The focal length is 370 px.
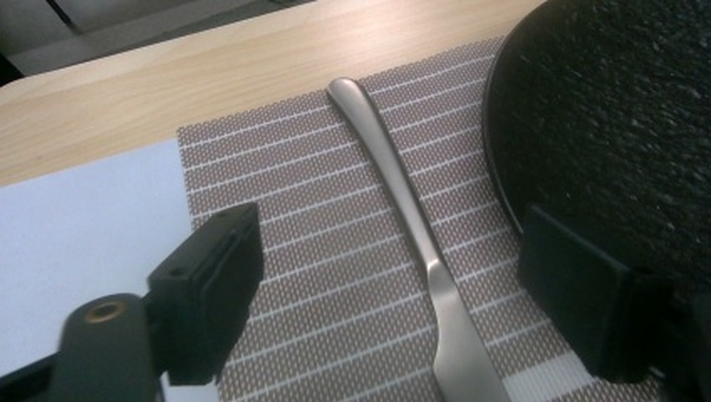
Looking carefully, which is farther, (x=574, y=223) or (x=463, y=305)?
(x=463, y=305)

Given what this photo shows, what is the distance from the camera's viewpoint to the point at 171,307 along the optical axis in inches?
2.62

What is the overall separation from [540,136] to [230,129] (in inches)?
5.58

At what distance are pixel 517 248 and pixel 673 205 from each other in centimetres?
6.3

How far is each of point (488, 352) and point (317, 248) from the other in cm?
7.6

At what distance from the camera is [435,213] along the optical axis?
0.514ft

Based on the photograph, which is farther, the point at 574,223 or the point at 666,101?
the point at 666,101

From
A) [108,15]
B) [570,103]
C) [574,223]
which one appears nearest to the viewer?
[574,223]

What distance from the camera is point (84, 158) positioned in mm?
201

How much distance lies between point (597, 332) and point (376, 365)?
79 mm

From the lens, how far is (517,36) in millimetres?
166

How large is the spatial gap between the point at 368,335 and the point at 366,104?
0.347 feet

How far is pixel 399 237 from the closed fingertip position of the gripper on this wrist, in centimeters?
4.1

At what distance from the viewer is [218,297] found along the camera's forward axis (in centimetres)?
7.4

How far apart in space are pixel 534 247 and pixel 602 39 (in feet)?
0.47

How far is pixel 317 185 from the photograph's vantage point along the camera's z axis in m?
0.16

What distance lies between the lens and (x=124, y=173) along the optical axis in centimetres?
17.0

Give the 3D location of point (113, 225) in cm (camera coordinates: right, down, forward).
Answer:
(-10.7, 1.1, 15.9)

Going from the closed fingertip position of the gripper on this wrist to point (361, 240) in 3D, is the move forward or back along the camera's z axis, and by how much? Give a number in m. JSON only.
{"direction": "forward", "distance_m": 0.039}

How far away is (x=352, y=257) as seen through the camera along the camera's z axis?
149 mm

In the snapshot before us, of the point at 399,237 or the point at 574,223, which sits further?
the point at 399,237

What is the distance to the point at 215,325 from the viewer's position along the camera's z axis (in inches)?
2.83

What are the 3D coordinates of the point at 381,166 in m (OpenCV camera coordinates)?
(0.012, -0.016, 0.166)

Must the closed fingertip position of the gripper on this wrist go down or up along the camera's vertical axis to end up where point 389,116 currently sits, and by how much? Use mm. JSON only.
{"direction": "up", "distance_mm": 49}

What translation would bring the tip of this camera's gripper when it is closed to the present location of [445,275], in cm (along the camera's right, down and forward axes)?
(2.6, 2.2, 3.0)

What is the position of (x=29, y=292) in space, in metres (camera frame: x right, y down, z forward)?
(-0.133, 0.037, 0.148)

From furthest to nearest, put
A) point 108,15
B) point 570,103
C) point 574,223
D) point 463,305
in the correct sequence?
point 108,15
point 570,103
point 463,305
point 574,223
